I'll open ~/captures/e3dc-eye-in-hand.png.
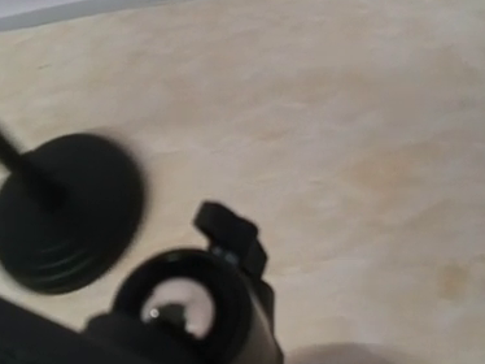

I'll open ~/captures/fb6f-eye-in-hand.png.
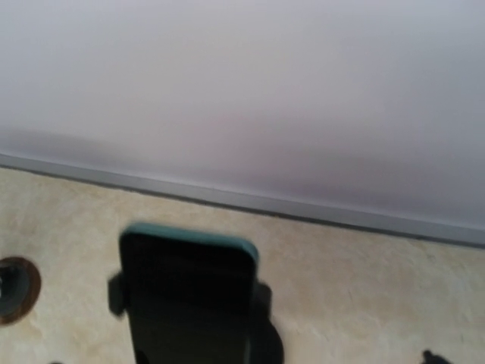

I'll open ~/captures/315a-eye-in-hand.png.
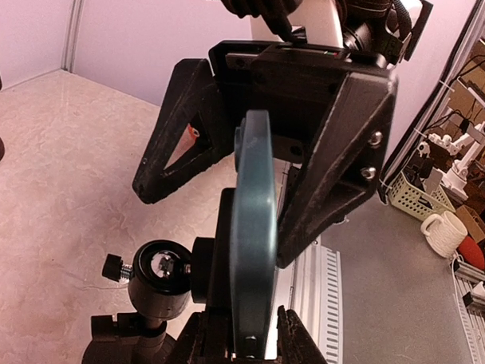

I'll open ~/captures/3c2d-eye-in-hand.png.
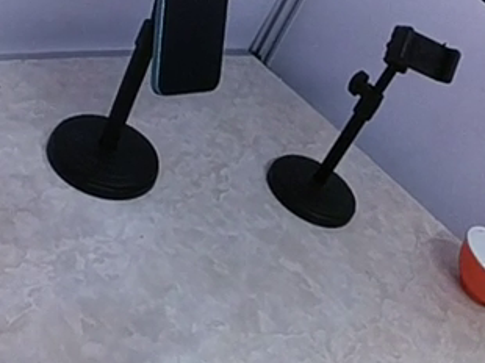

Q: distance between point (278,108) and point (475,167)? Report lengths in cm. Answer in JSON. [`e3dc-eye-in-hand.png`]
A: {"estimate_cm": 13.0}
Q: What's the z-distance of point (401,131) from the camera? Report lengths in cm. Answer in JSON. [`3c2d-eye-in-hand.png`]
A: {"estimate_cm": 84.9}
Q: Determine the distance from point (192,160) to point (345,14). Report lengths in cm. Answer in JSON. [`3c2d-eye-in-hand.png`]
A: {"estimate_cm": 43.5}
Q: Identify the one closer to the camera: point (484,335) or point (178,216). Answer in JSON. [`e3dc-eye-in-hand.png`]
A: {"estimate": "point (484,335)"}
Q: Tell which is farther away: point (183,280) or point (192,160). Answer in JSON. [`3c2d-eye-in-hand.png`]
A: {"estimate": "point (192,160)"}
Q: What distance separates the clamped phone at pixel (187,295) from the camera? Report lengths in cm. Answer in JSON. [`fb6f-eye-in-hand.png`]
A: {"estimate_cm": 18.3}
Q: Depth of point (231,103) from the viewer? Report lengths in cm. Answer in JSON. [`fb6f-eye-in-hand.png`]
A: {"estimate_cm": 41.5}
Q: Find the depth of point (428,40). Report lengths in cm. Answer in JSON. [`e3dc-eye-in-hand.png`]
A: {"estimate_cm": 41.3}
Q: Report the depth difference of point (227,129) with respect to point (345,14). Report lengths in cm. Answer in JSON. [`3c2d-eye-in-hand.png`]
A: {"estimate_cm": -18.9}
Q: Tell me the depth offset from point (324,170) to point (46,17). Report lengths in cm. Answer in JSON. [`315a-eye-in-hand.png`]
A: {"estimate_cm": 45.2}
